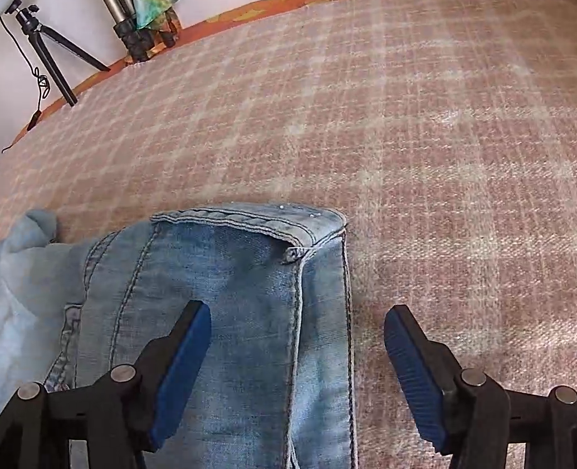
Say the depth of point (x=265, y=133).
Approximately 212 mm.
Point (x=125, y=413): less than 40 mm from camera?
No.
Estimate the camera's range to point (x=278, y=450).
Approximately 100 mm.
